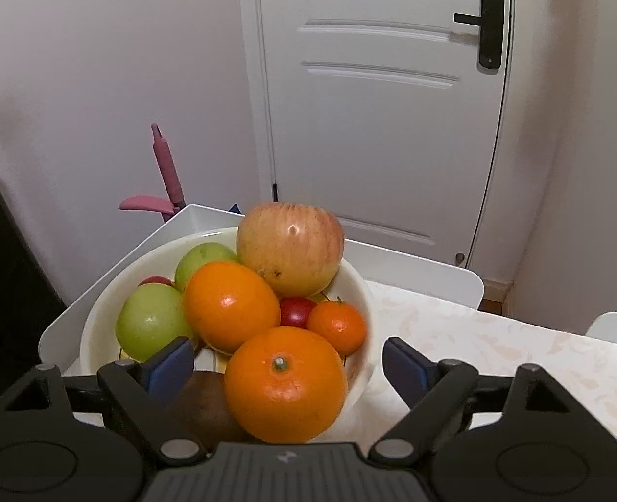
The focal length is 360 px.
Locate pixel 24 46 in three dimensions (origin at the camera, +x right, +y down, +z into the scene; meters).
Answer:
(-0.509, -0.380, 0.432)

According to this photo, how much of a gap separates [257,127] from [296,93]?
0.692 feet

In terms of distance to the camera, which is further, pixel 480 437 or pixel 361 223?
pixel 361 223

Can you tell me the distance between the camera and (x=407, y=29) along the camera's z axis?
0.876 meters

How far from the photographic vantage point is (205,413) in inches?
6.63

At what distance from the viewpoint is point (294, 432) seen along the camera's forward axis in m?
0.148

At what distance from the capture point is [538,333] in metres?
0.247

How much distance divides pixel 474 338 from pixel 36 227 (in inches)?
29.67

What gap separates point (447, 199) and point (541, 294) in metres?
0.447

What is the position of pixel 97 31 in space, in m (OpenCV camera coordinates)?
(-0.437, -0.471, 0.576)

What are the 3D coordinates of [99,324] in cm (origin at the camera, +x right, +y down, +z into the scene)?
(-14.8, 5.2, 22.5)

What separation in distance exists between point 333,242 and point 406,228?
3.617 ft

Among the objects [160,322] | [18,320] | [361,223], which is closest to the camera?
[160,322]

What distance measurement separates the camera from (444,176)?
1101 millimetres

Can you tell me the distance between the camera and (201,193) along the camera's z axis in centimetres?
109.5

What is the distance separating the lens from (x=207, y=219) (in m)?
0.333

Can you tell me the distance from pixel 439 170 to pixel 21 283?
44.46 inches

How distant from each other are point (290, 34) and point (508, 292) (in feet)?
3.902

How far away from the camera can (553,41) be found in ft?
2.311

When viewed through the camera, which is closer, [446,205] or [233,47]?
[233,47]

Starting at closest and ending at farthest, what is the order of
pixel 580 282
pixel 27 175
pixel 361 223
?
1. pixel 27 175
2. pixel 580 282
3. pixel 361 223

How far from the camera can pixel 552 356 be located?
0.229 metres

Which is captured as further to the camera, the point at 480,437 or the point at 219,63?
the point at 219,63
